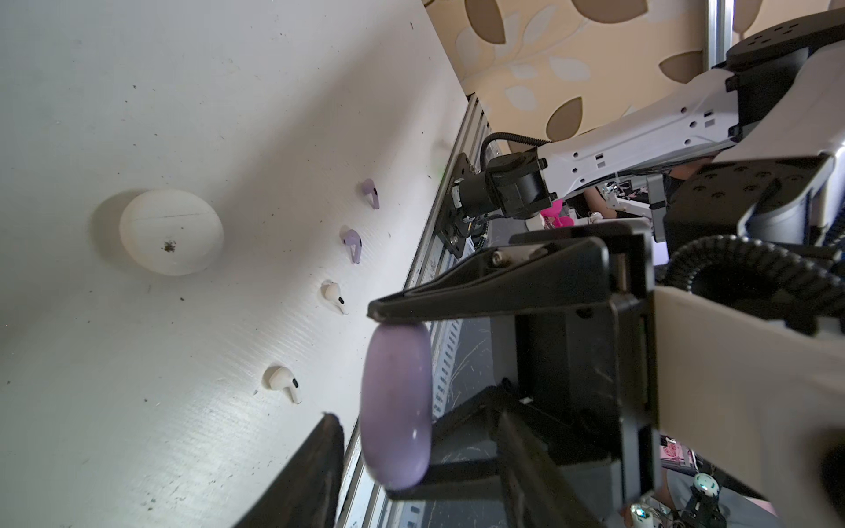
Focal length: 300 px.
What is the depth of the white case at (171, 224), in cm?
16.7
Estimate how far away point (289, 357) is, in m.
0.23
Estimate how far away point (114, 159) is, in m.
0.17
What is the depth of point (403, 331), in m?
0.10
